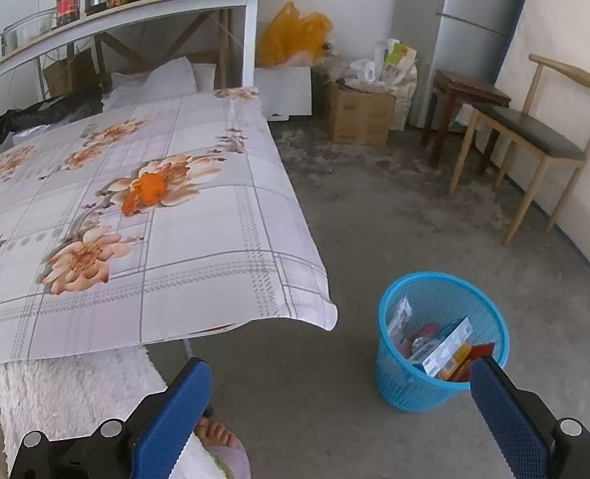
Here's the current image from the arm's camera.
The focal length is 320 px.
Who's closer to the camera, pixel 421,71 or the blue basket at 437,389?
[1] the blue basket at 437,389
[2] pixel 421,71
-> 1
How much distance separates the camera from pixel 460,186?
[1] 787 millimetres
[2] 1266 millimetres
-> 2
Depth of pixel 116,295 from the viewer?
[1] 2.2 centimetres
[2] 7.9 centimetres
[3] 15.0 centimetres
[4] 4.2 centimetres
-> 3
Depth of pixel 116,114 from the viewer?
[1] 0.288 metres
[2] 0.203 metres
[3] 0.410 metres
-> 3
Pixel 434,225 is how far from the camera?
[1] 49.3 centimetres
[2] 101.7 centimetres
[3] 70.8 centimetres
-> 2
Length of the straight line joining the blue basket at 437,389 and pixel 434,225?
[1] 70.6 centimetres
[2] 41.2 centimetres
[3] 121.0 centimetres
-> 1
